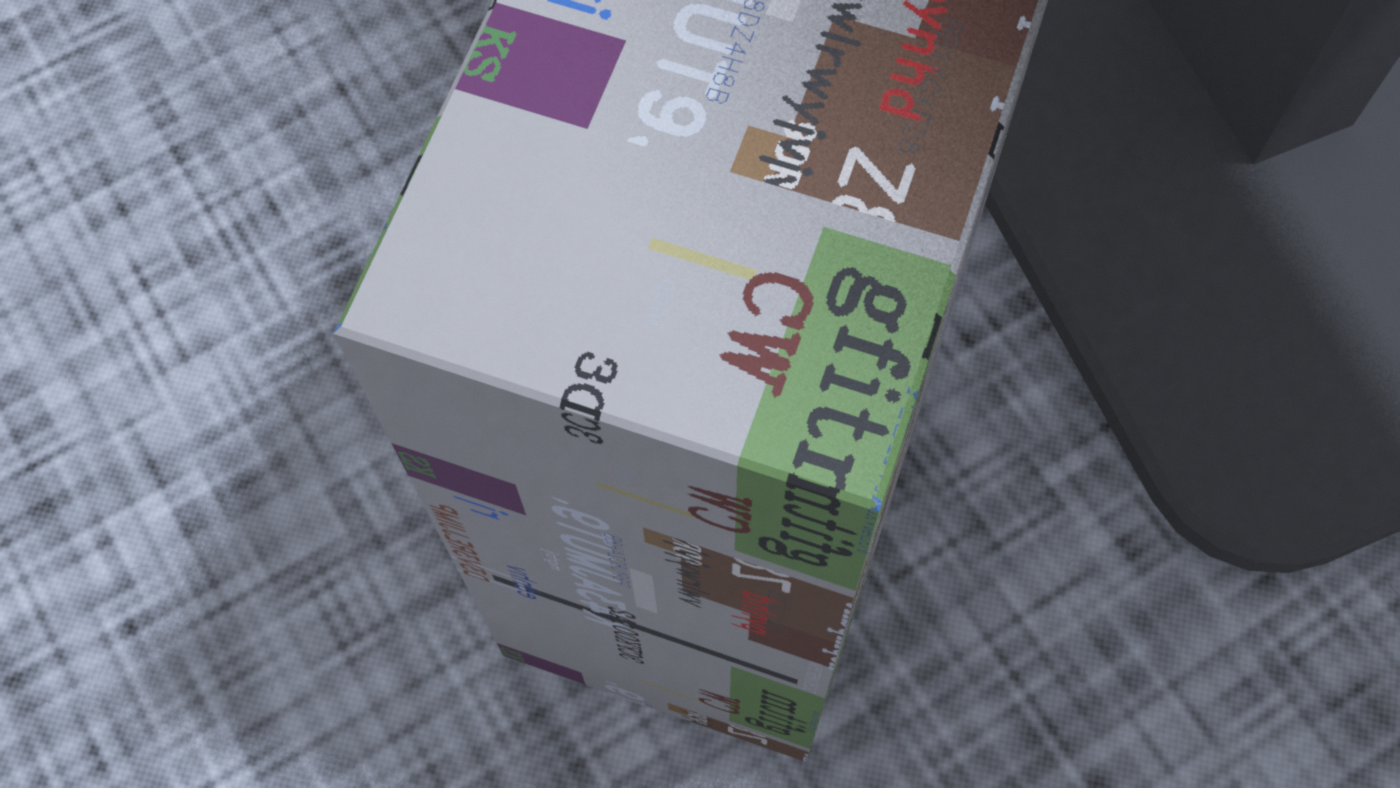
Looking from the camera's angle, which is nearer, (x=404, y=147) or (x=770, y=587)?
(x=770, y=587)

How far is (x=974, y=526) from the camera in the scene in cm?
33.2

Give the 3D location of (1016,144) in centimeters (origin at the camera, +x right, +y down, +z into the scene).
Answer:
(6.9, -5.4, 35.5)

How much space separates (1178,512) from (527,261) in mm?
187

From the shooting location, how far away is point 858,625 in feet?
1.066

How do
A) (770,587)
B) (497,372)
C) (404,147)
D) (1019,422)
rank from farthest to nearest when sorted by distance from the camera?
(404,147) > (1019,422) > (770,587) > (497,372)

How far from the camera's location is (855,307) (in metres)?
0.180

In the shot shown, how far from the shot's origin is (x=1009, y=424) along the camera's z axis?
1.118ft

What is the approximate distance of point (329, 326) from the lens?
0.351m

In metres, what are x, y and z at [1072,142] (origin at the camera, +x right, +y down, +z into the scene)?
(0.081, -0.055, 0.355)

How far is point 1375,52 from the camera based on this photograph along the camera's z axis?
0.325 meters

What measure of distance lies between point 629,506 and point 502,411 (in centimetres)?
2.4

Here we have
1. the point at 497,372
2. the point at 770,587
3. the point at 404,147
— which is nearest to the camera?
the point at 497,372

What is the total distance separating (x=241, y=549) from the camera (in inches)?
13.08

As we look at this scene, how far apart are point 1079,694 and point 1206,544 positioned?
0.130 feet

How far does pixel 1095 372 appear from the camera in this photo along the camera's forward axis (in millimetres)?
336

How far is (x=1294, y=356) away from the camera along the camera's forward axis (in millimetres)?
335

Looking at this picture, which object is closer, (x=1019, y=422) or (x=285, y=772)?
(x=285, y=772)

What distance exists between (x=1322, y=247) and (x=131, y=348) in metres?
0.255

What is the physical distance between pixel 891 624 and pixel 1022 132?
0.113 m

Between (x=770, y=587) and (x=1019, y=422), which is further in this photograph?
(x=1019, y=422)

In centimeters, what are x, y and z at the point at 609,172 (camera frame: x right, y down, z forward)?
(-1.0, -2.5, 18.7)
